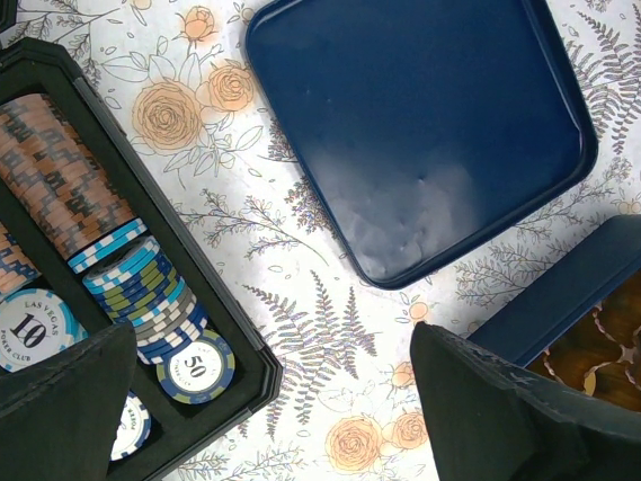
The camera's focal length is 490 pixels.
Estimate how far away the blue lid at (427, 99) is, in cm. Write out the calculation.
Actual size: about 18.9 cm
Edge pixels: (301, 163), (557, 35)
Apparent size = sqrt((557 - 301)^2 + (163 - 35)^2) = 286 px
Distance from the camera = focal length * actual size / apparent size = 490 * 18.9 / 286 = 32.4 cm
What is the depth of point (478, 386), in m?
0.10
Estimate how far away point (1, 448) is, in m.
0.08
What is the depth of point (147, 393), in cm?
24.2
